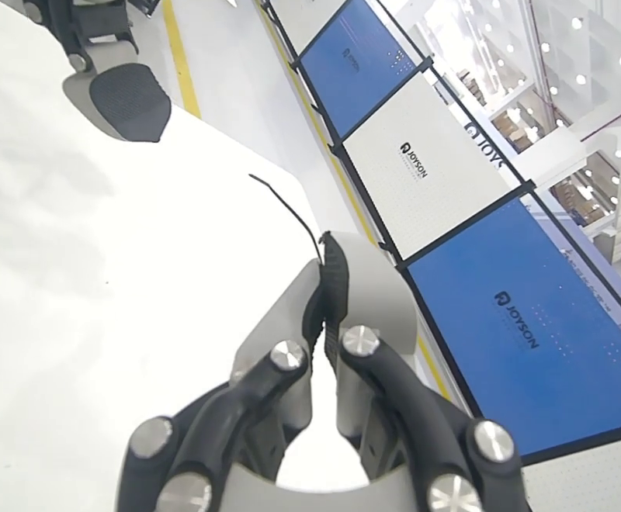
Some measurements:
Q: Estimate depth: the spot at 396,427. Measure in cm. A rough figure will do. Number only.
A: 7
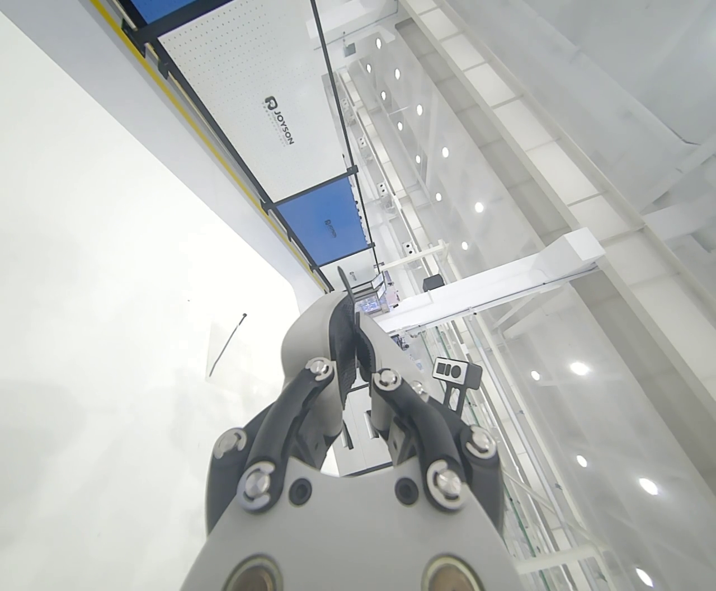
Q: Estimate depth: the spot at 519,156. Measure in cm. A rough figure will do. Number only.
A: 348
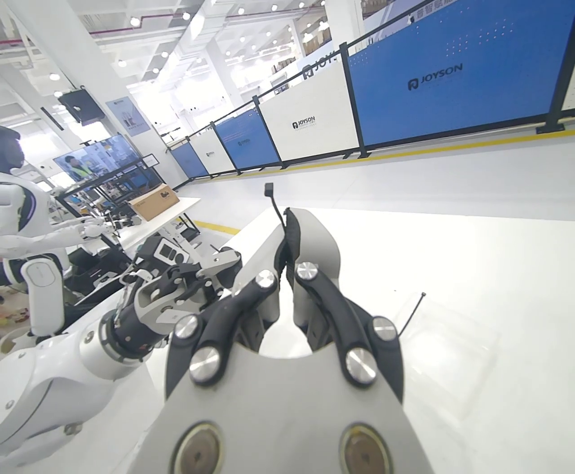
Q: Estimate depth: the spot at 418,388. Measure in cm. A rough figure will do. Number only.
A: 24
